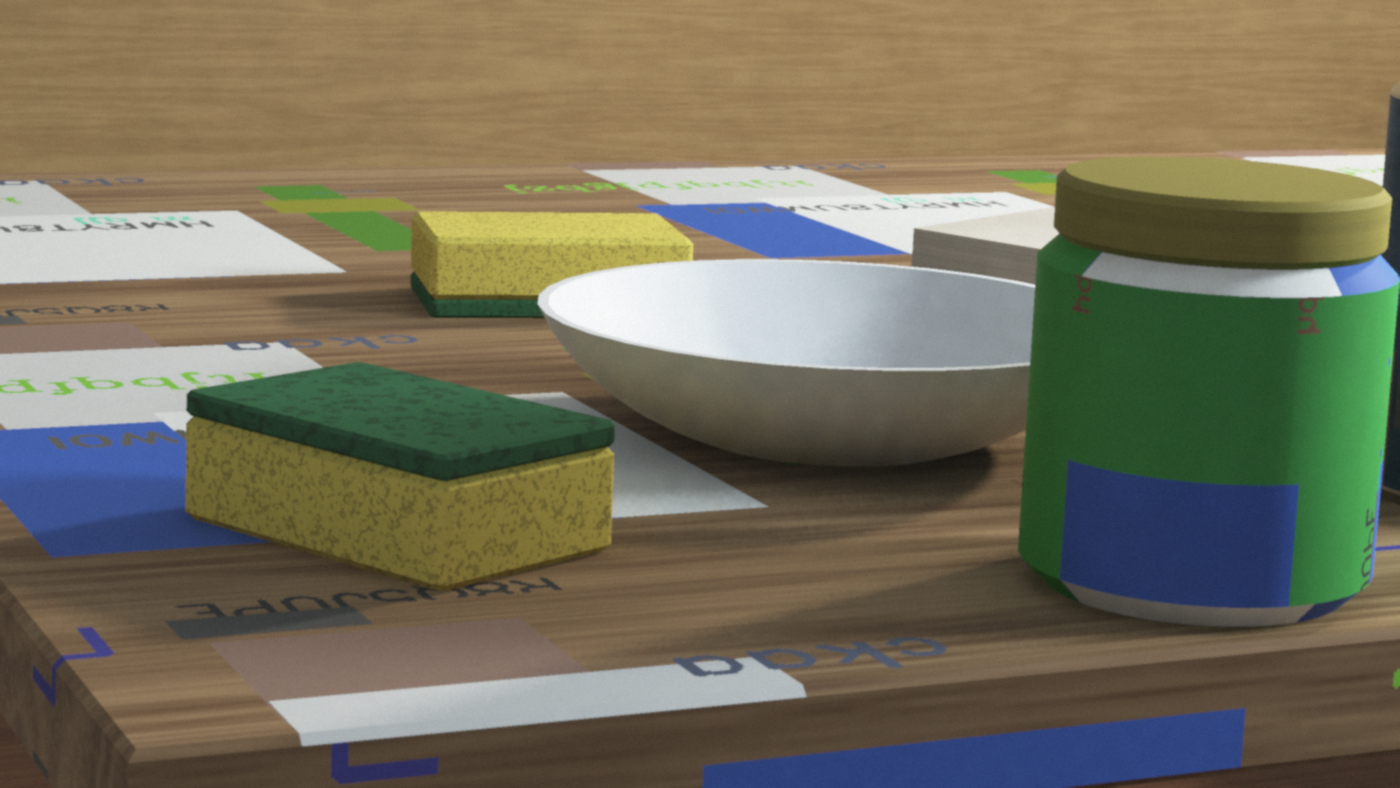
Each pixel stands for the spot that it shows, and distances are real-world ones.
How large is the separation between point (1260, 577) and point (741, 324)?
269 mm

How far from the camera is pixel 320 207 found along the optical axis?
122.4cm

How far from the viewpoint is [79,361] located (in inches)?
35.97

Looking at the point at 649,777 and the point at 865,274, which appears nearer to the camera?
the point at 649,777

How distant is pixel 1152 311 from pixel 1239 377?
24 mm

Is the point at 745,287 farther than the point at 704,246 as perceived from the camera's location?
No

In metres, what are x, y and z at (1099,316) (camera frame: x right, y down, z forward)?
(0.088, -0.017, 0.677)

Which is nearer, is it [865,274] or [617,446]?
[617,446]

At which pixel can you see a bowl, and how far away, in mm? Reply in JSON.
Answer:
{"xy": [808, 332], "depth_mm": 917}

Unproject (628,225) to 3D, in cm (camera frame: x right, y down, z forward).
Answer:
(-2.4, -5.7, 103.9)

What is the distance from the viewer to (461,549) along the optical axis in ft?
2.25

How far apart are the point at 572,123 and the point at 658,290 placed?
267.8 cm

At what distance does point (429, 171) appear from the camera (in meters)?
1.34

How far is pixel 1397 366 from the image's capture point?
796 mm

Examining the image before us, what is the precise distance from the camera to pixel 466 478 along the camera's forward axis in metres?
0.69

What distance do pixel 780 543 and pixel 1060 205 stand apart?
0.11 metres

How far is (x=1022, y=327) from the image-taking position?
89.6 centimetres

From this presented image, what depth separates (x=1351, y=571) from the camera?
0.69 meters

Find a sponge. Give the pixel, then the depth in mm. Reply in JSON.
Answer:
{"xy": [400, 473], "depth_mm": 688}
